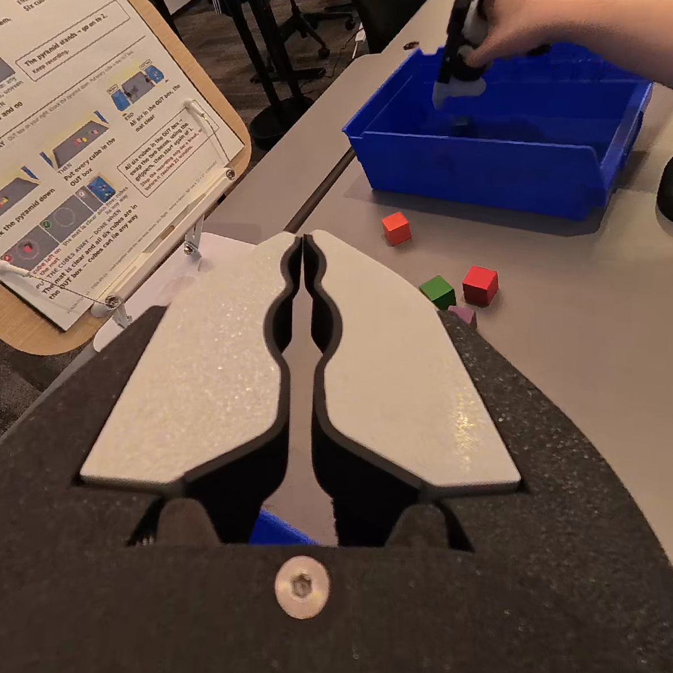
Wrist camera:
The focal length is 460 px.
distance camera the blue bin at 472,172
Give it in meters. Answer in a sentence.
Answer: Relative to the camera, the blue bin at 472,172 sits at a depth of 0.504 m.
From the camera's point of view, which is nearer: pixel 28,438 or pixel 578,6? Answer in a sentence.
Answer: Between pixel 28,438 and pixel 578,6, the lens is nearest to pixel 28,438.
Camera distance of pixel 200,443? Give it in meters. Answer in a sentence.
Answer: The camera sees pixel 200,443 at a depth of 0.071 m.
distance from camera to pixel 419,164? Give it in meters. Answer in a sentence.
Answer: The range from the camera to pixel 419,164 is 0.532 m.
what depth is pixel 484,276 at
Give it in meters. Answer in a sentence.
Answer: Relative to the camera, pixel 484,276 sits at a depth of 0.455 m.
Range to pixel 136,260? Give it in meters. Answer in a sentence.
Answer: Looking through the camera, pixel 136,260 is about 0.433 m away.
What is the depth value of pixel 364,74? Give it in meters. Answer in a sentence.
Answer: The distance from the camera to pixel 364,74 is 0.838 m.
